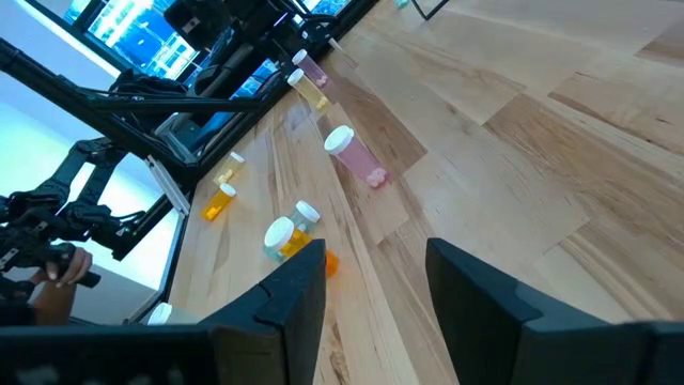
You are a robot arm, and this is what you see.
1. Q: how far are the fingertips from the pink bottle at column 343, row 145? I need it in inches. Round it. Don't use digits.
Seven inches
